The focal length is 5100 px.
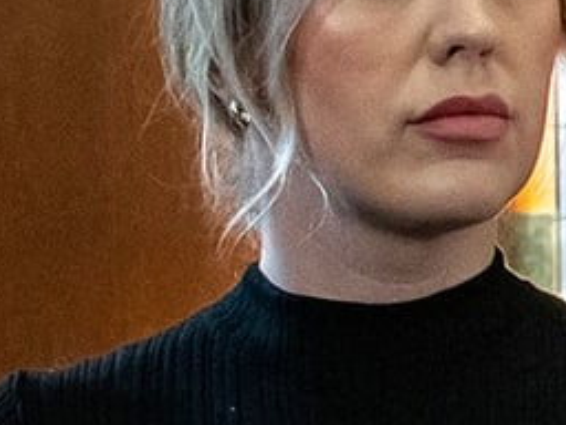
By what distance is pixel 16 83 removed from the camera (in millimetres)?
6126

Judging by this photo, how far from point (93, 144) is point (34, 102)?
3.4 inches

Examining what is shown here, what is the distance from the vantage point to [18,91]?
6.13m

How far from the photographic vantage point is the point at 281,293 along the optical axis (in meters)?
3.20

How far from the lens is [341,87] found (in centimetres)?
305

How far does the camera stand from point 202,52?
3.16 metres

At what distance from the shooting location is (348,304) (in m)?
3.17

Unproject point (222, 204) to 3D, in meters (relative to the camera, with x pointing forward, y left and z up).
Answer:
(3.40, 0.04, 0.01)

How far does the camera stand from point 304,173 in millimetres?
3115

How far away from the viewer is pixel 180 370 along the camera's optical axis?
10.5 ft

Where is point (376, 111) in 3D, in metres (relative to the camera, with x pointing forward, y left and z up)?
(3.02, -0.06, 0.06)

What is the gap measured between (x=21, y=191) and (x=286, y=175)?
120 inches

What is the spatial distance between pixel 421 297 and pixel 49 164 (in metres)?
3.00

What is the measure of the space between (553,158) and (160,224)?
49 centimetres

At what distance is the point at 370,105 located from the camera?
3.03 m

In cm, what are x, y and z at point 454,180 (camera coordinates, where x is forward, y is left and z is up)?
(301, -10, 2)

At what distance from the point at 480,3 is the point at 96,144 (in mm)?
3135
